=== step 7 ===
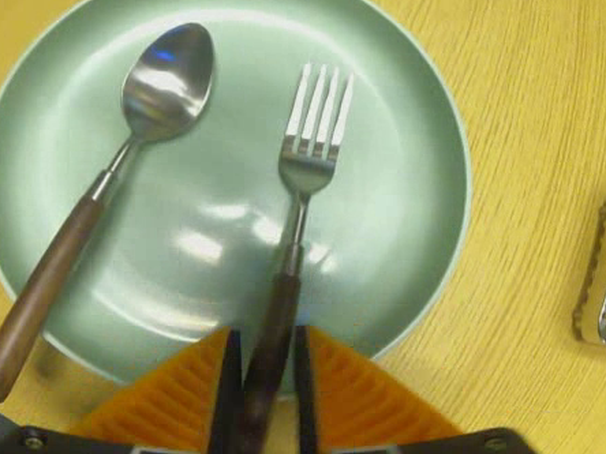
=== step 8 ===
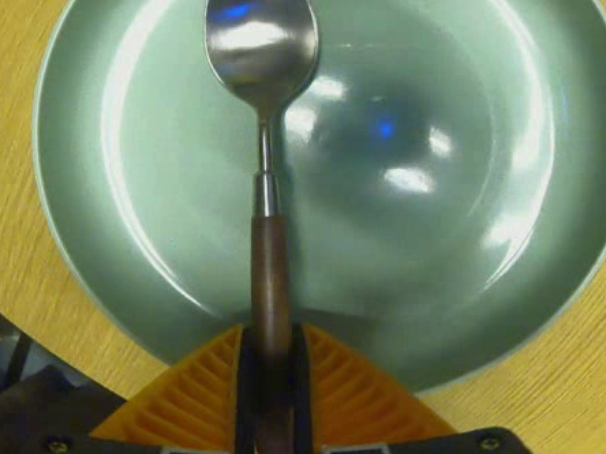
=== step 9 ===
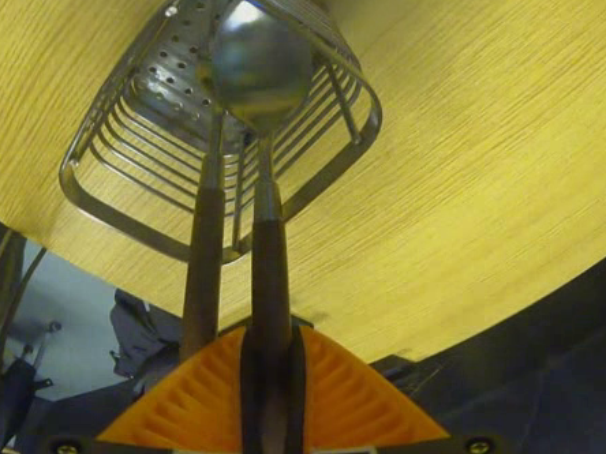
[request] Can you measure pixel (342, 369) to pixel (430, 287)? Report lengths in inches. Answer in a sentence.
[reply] From pixel (342, 369) to pixel (430, 287) it is 9.7 inches.
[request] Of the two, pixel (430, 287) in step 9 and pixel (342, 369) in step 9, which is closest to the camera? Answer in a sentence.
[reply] The nearer to the camera, of pixel (430, 287) in step 9 and pixel (342, 369) in step 9, is pixel (342, 369) in step 9.
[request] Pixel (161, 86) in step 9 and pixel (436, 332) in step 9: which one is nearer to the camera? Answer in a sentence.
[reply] Of pixel (161, 86) in step 9 and pixel (436, 332) in step 9, the one in front from the camera's view is pixel (161, 86) in step 9.
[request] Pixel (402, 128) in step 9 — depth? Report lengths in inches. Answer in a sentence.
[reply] The z-distance from the camera to pixel (402, 128) in step 9 is 9.1 inches.
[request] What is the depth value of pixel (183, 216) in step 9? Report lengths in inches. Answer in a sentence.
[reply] The camera sees pixel (183, 216) in step 9 at a depth of 10.8 inches.
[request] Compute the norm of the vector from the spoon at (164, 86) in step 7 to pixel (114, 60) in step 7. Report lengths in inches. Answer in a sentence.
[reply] The straight-line distance between the spoon at (164, 86) in step 7 and pixel (114, 60) in step 7 is 1.3 inches.
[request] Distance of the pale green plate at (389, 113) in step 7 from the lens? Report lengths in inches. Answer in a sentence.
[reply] The range from the camera to the pale green plate at (389, 113) in step 7 is 7.2 inches.
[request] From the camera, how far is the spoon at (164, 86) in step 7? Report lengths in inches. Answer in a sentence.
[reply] The range from the camera to the spoon at (164, 86) in step 7 is 6.5 inches.
